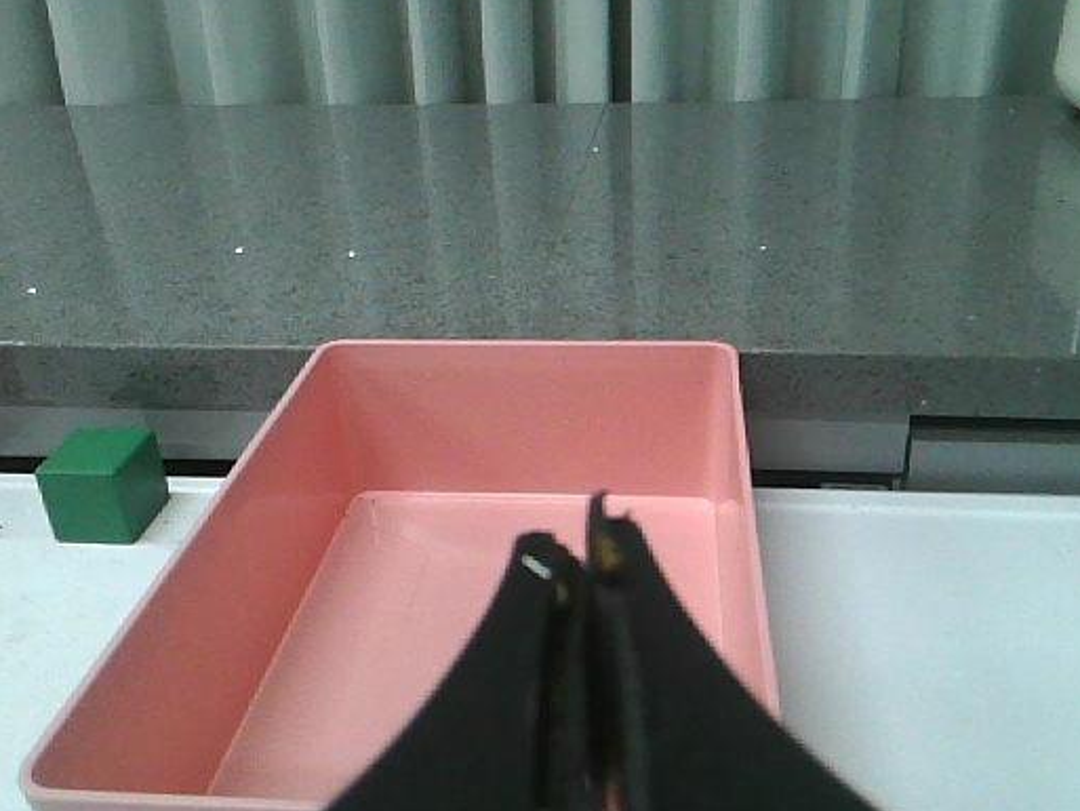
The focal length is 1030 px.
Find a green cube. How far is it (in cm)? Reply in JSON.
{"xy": [102, 483], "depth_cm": 58.7}
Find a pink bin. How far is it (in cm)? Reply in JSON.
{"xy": [285, 647], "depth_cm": 51.3}
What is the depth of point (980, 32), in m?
1.11
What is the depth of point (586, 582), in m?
0.10
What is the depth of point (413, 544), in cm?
58.7
